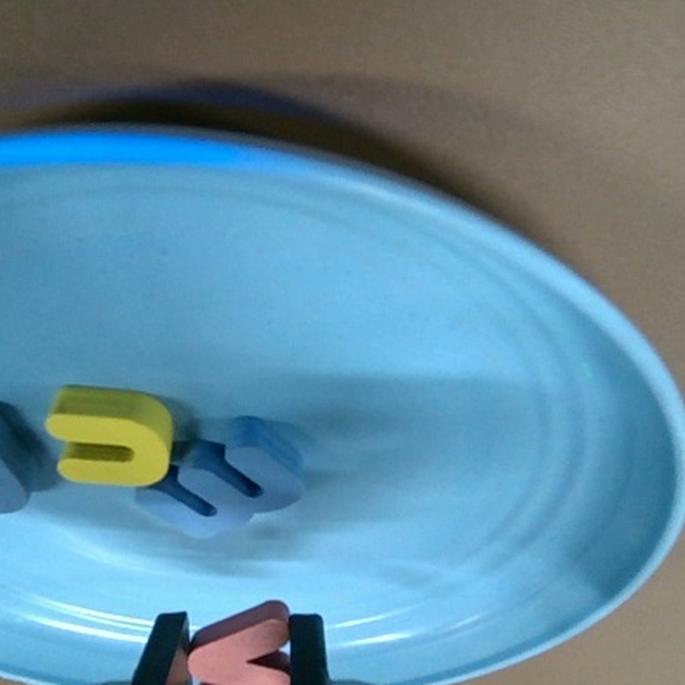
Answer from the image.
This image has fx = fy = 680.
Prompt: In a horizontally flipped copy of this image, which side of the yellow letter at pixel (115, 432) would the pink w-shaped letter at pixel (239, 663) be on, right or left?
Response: left

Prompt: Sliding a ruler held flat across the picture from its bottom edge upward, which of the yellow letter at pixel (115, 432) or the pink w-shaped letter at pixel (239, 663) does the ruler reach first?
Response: the pink w-shaped letter

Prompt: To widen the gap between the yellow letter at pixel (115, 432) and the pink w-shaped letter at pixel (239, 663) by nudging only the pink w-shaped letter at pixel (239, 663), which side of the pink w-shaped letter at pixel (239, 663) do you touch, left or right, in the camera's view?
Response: left

